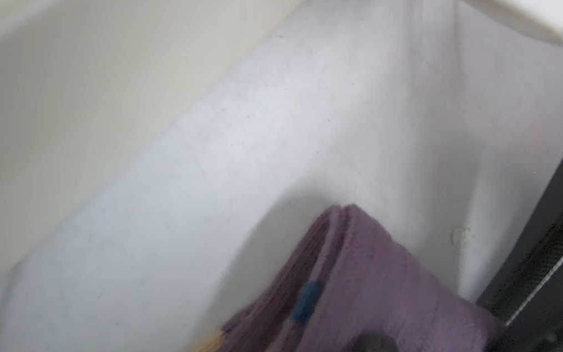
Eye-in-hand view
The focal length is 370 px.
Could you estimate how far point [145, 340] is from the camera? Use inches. 4.3 in
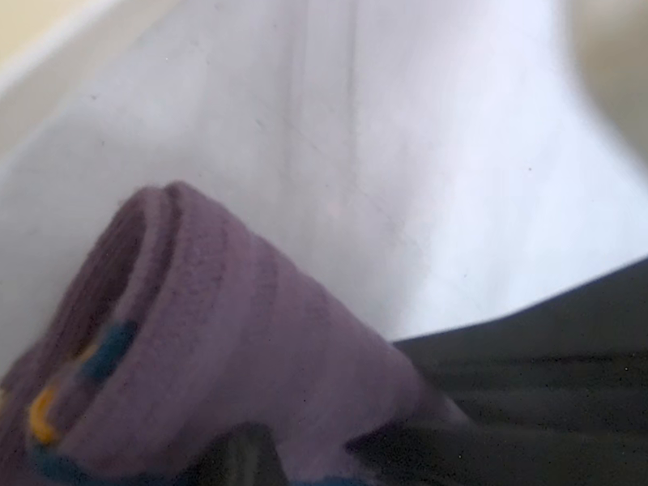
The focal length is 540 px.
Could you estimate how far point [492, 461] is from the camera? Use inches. 3.4 in
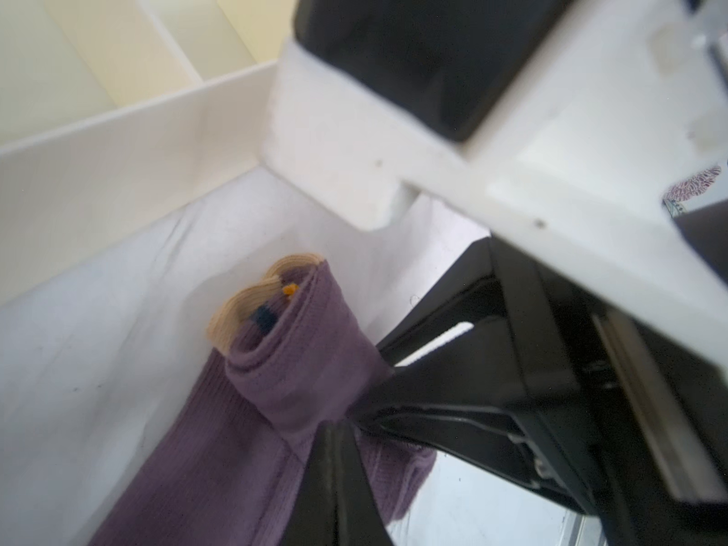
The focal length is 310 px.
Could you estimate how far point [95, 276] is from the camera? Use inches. 4.0 in
